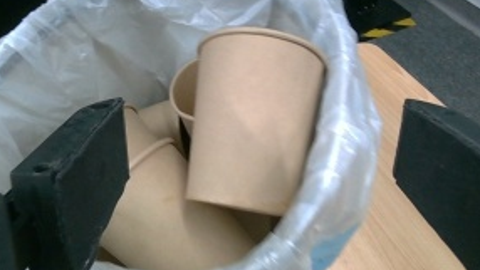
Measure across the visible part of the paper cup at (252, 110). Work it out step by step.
Actual span: about 8.2 cm
Edge pixels: (235, 206), (268, 28)
Apparent span = sqrt((268 - 235)^2 + (206 - 28)^2) = 181 px
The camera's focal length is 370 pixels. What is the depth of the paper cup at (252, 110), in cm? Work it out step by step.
Depth = focal length * actual span / apparent span = 370 * 8.2 / 181 = 16.8 cm
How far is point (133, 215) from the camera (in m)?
0.182
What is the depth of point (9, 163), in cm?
19.5
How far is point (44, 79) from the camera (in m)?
0.226
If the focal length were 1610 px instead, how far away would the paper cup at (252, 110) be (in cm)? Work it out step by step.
Depth = focal length * actual span / apparent span = 1610 * 8.2 / 181 = 72.9 cm
